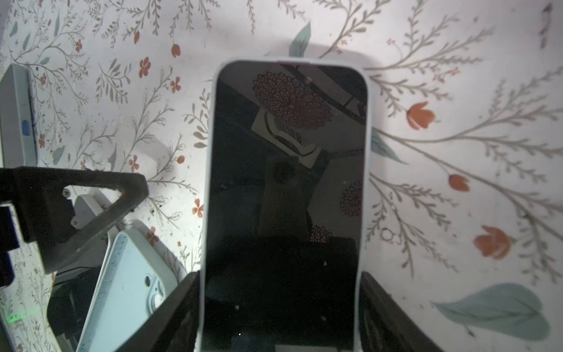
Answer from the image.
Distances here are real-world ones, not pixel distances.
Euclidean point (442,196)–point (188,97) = 167 mm
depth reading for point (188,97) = 149 mm
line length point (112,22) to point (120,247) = 206 mm
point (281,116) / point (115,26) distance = 221 mm
